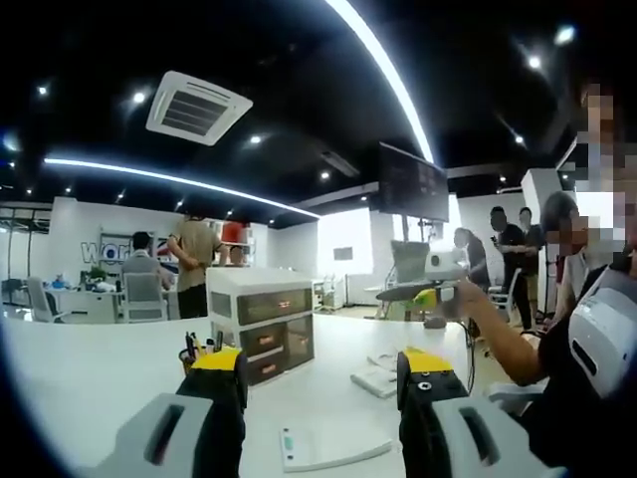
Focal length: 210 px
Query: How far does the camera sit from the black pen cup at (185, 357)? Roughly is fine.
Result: Somewhere near 30 centimetres.
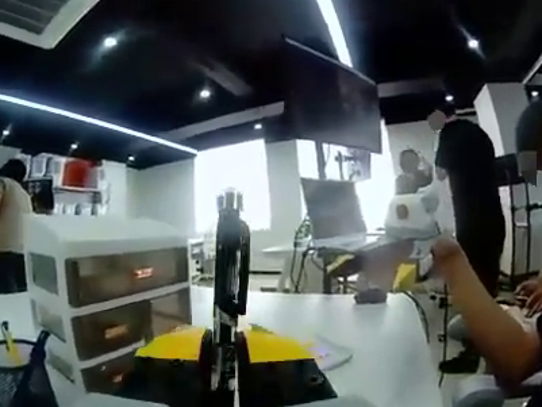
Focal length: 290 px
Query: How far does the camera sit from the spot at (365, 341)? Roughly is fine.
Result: Somewhere near 47 centimetres.
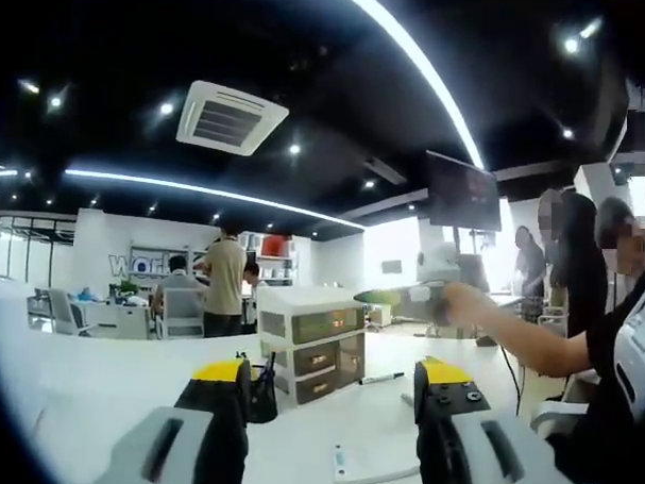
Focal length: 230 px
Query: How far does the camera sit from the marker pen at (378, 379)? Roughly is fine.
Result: Somewhere near 49 centimetres.
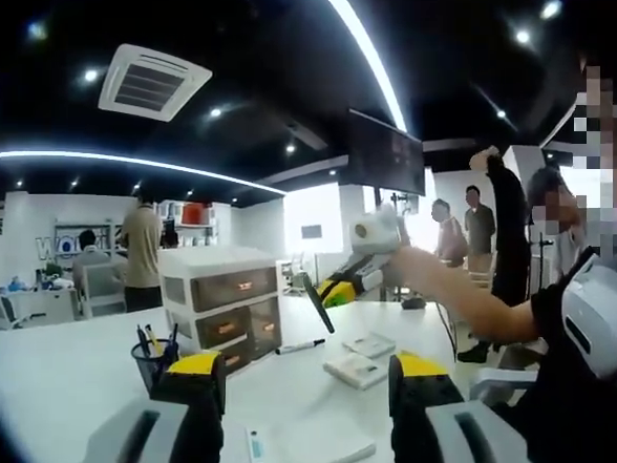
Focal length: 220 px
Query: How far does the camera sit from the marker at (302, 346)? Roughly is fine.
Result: Somewhere near 48 centimetres.
